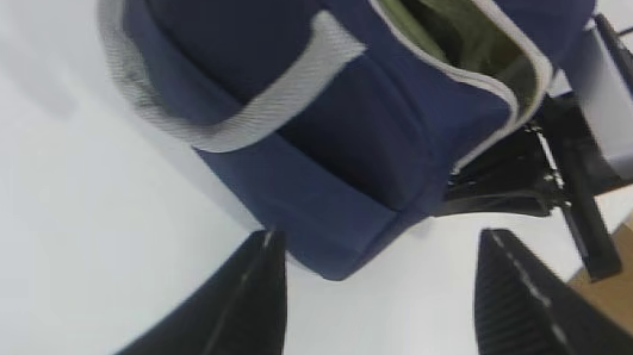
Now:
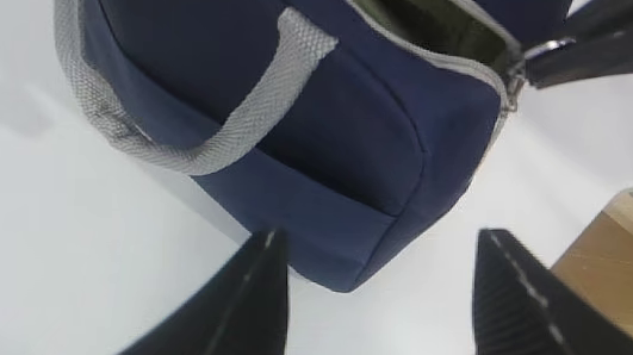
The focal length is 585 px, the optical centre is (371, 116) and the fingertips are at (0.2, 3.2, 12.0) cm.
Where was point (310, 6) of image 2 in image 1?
[344, 11]
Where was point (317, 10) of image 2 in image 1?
[350, 15]
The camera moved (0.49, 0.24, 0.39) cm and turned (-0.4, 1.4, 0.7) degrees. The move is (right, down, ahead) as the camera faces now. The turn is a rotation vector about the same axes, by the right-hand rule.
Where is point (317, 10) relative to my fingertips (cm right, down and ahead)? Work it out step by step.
In image 1: (350, 15)
Lens distortion: small
With the camera's turn undone = (350, 15) rotated by (0.4, -1.4, -0.7) degrees = (334, 11)
Disparity in x = 334 − 317 = 17 px
Pixels from centre = 334 − 371 = -37 px
Depth = (focal length × move right − pixels from centre × move ahead) ÷ disparity = (585 × 0.49 − (-37) × 0.39) ÷ 17 = (286.65 − (-14.43)) ÷ 17 = 301.08 ÷ 17 = 17.7 cm
Right of the camera = (x − centre x) × depth ÷ focal length = (317 − 371) × 17.7 ÷ 585 = -1.6 cm
Down from the camera = (y − centre y) × depth ÷ focal length = (10 − 116) × 17.7 ÷ 585 = -3.2 cm
From the fingertips = (right, down, depth) − fingertips = (-1.6, -3.2, 17.7) − (0.2, 3.2, 12.0) = (-1.8, -6.4, 5.7) cm
Between the fingers? no
